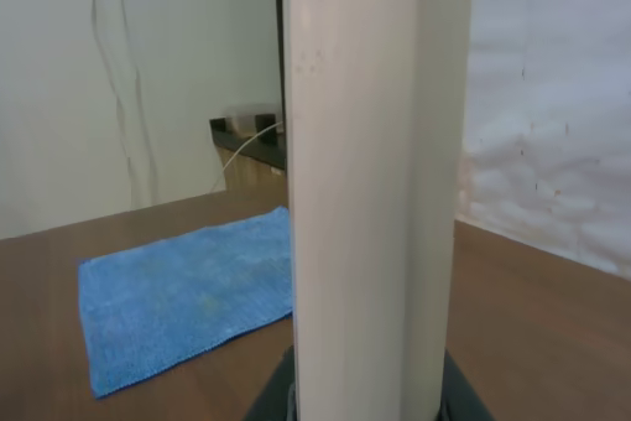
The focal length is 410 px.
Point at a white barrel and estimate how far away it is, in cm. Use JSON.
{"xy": [366, 223], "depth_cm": 5.6}
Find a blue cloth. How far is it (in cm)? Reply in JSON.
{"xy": [180, 303], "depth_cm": 43.6}
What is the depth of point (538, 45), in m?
0.468
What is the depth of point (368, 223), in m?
0.056
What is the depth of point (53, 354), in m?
0.370
